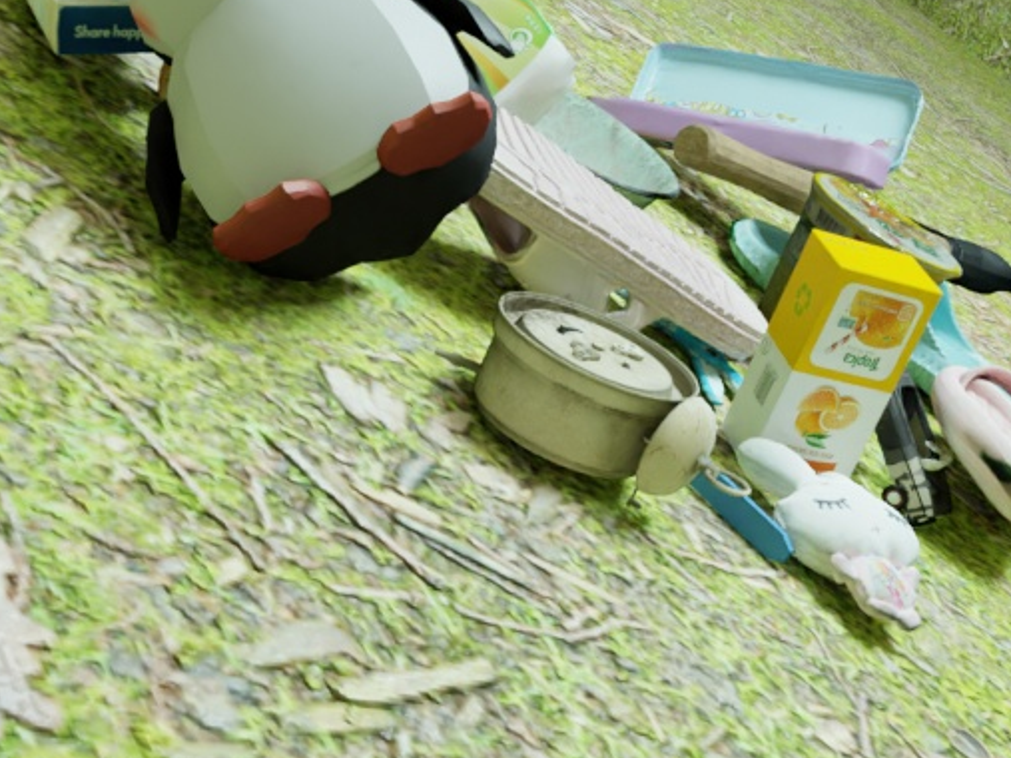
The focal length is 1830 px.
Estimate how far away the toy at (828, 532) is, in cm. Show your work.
Opposite edges: (736, 449), (917, 590)
Physical size ~ 10.6 cm
Apparent size = sqrt((917 - 736)**2 + (590 - 449)**2) = 229 px
Depth = focal length * physical size / apparent size = 1830 * 10.6 / 229 = 84.7 cm
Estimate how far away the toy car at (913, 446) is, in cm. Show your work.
Opposite edges: (905, 383), (919, 526)
Physical size ~ 7.7 cm
Apparent size = sqrt((919 - 905)**2 + (526 - 383)**2) = 144 px
Depth = focal length * physical size / apparent size = 1830 * 7.7 / 144 = 97.9 cm
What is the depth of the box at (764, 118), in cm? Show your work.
Opposite edges: (603, 97), (903, 159)
Physical size ~ 21.4 cm
Apparent size = sqrt((903 - 603)**2 + (159 - 97)**2) = 306 px
Depth = focal length * physical size / apparent size = 1830 * 21.4 / 306 = 128.0 cm
